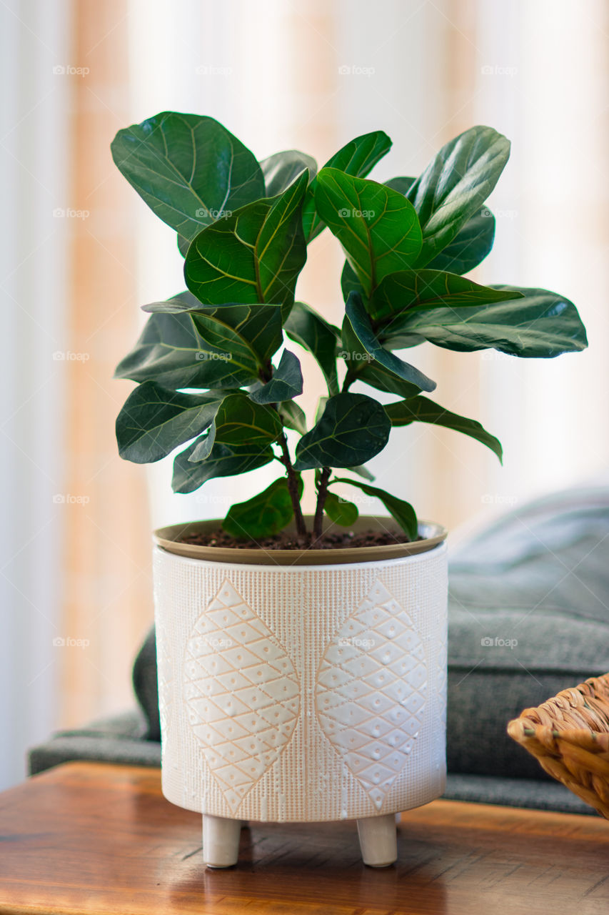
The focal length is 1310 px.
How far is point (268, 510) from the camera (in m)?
0.92
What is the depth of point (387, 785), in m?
0.82
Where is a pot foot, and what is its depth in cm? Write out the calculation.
Pixel: (378, 840)
Endpoints: (377, 816), (380, 866)
Apparent size = sqrt((380 - 377)**2 + (866 - 816)**2) = 50 px
Real size ~ 3.2 cm
Distance = focal length * real size / apparent size = 1310 * 3.2 / 50 = 83.8 cm
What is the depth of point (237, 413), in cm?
80.2
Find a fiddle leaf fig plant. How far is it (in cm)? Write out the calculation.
Pixel: (265, 324)
Endpoints: (119, 419), (507, 159)
Apparent size = sqrt((507 - 119)**2 + (419 - 159)**2) = 467 px
Real size ~ 29.2 cm
Distance = focal length * real size / apparent size = 1310 * 29.2 / 467 = 81.9 cm
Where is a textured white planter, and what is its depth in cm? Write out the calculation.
Pixel: (302, 691)
Endpoints: (159, 699), (445, 685)
Apparent size = sqrt((445 - 159)**2 + (699 - 685)**2) = 286 px
Real size ~ 17.7 cm
Distance = focal length * real size / apparent size = 1310 * 17.7 / 286 = 81.1 cm
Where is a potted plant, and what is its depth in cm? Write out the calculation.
Pixel: (228, 392)
Endpoints: (293, 815), (332, 156)
Apparent size = sqrt((332 - 293)**2 + (815 - 156)**2) = 660 px
Real size ~ 41.0 cm
Distance = focal length * real size / apparent size = 1310 * 41.0 / 660 = 81.4 cm
